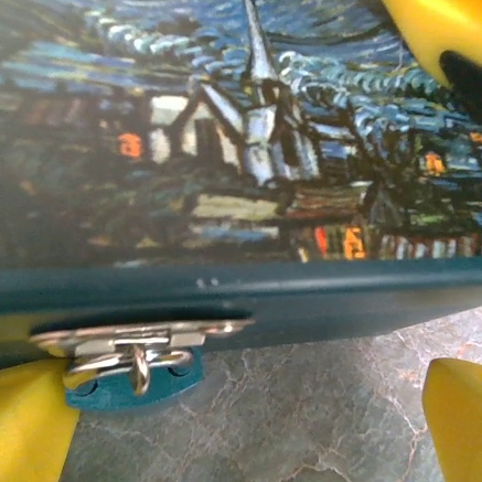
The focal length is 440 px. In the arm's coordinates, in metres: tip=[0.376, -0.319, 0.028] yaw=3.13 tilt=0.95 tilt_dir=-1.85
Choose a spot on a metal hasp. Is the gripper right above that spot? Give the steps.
Metal hasp: pixel (102, 352)
Going straight down, the gripper lands at: (229, 385)
Offset right in the picture ≈ -0.032 m
Offset up in the picture ≈ 0.001 m
Picture right, in the arm's axes = (cos(yaw), sin(yaw)) = (cos(3.13), sin(3.13)) = (-1.000, 0.012)
Picture up, in the arm's axes = (-sin(yaw), cos(yaw)) = (-0.012, -1.000)
Move = offset right × picture right + offset up × picture up = -0.032 × (-1.000, 0.012) + 0.001 × (-0.012, -1.000) = (0.032, -0.001) m
Goal = tip + move = (0.376, -0.319) + (0.032, -0.001) = (0.408, -0.320) m
Distance to move = √(0.032² + (-0.001)²) = 0.032 m
Lined up (within 0.02 m)? 0.032 ≥ 0.02, so no
